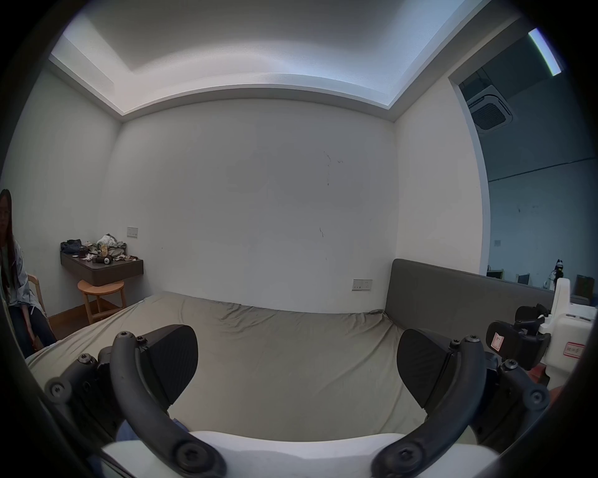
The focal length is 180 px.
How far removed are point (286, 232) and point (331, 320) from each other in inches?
29.52

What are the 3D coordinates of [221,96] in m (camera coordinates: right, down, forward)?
(-0.736, -1.362, 1.217)

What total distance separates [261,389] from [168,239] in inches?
53.81

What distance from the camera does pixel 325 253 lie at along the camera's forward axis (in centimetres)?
136.3

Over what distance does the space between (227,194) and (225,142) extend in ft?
1.578

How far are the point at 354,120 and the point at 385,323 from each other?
1.777m

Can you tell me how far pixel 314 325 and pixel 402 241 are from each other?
97.6cm

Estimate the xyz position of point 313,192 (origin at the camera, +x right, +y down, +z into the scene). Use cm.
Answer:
(11.0, -37.3, 134.7)

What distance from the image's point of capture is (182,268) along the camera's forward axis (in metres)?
1.283

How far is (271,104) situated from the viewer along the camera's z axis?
130.1 cm

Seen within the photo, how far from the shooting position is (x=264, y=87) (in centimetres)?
114.8

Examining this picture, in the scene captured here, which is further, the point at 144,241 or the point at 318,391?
the point at 144,241

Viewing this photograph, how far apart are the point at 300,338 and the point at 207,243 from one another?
987 millimetres

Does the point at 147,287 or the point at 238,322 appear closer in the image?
the point at 238,322

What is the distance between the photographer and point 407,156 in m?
1.250

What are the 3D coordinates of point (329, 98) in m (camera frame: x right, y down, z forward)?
(0.272, -1.272, 1.247)

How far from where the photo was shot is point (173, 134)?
1237mm

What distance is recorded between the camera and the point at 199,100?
3.936 ft

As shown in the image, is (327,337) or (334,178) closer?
(327,337)

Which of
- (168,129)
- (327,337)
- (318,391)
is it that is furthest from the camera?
(168,129)

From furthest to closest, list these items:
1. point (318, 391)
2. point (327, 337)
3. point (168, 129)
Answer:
point (168, 129)
point (327, 337)
point (318, 391)

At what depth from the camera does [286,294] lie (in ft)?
4.421

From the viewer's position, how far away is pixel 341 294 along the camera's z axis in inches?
54.27
